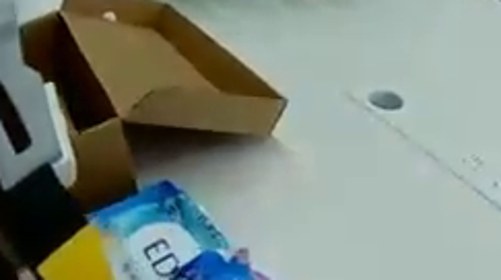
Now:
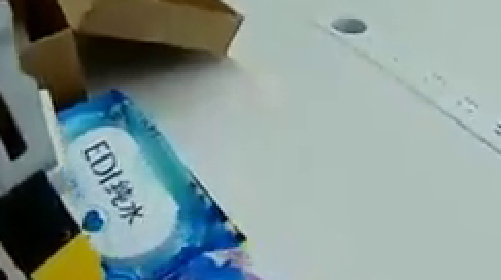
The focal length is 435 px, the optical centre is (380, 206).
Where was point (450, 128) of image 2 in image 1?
[487, 212]
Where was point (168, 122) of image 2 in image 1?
[218, 209]
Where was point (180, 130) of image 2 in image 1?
[231, 218]
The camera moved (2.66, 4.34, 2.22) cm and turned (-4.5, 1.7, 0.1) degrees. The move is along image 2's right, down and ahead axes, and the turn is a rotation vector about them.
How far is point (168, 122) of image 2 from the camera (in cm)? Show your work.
Match in image 1: (218, 209)
Lens distortion: too large to triangulate
Depth by eye ≈ 31.5 cm
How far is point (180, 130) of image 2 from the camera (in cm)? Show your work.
Match in image 1: (231, 218)
Lens distortion: too large to triangulate
Depth by eye ≈ 31.2 cm
